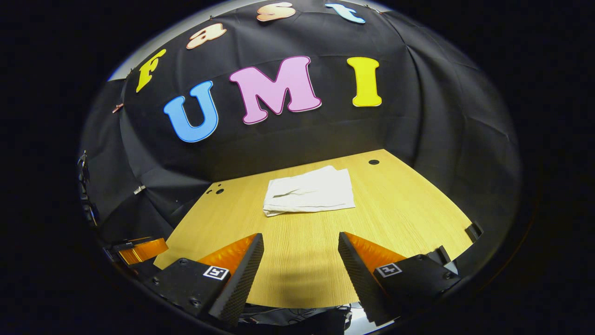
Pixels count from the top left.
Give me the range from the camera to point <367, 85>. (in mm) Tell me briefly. Around 346mm.
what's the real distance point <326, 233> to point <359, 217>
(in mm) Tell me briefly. Just about 74mm.
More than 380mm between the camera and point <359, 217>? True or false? false
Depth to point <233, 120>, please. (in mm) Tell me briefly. Approximately 385mm.
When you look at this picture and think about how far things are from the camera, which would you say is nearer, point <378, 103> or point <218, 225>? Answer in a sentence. That's point <218, 225>.
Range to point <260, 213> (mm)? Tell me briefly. Approximately 336mm.
